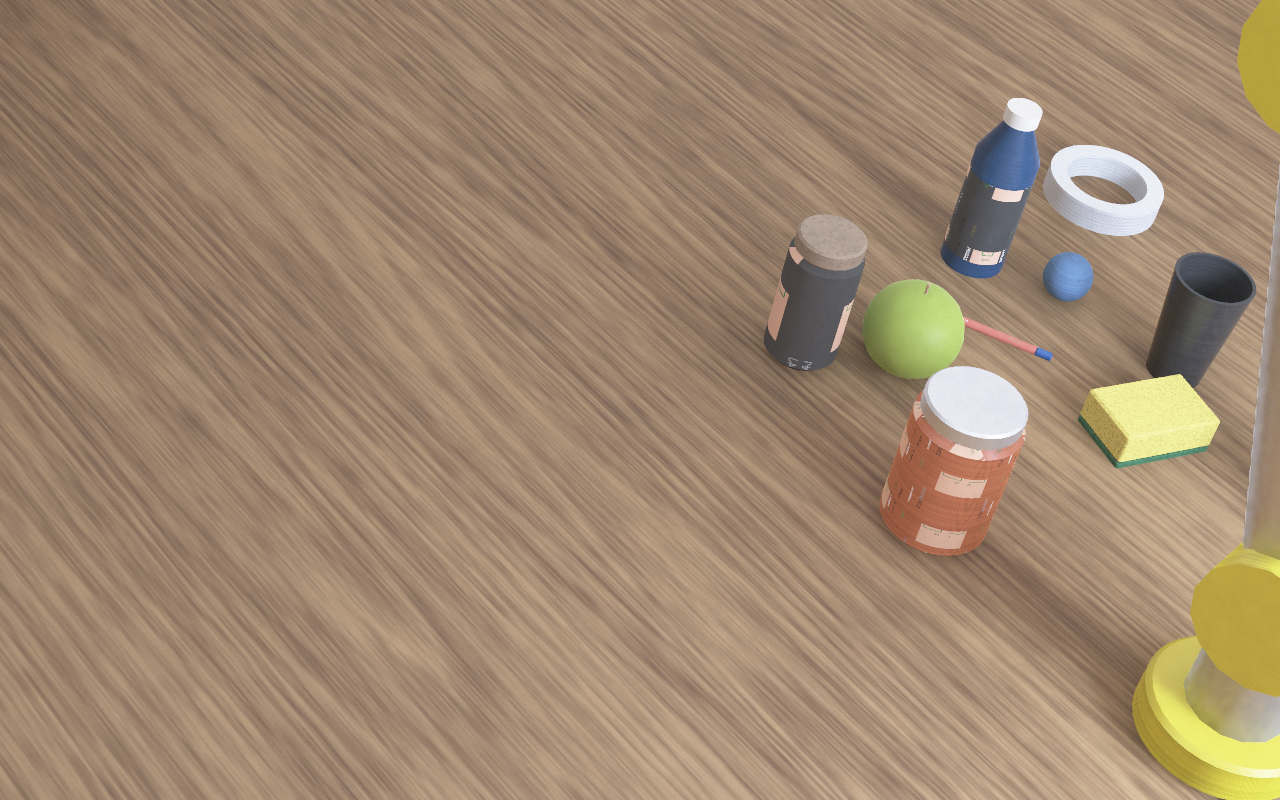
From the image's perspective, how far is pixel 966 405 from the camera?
147.9 centimetres

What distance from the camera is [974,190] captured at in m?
1.76

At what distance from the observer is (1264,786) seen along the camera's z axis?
1399mm

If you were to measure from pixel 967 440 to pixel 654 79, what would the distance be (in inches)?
24.81

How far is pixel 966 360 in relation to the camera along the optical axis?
1720 mm

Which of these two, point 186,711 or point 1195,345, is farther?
point 1195,345

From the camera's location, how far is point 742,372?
5.439 ft

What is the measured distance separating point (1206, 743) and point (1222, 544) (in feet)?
0.81

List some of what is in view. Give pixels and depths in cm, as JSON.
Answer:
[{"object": "bottle", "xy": [994, 193], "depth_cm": 174.9}]

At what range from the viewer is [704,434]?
62.79 inches

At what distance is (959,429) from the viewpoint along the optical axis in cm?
146.0

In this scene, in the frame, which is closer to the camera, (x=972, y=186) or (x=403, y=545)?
(x=403, y=545)

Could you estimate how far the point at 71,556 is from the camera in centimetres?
139.2

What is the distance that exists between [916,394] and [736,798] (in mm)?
455

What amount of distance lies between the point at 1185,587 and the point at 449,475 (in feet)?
1.83

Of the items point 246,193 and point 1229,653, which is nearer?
point 1229,653

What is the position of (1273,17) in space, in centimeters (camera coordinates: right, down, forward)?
(35.1, -21.2, 115.0)

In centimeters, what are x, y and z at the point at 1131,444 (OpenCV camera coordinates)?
(38.7, 3.5, 163.4)
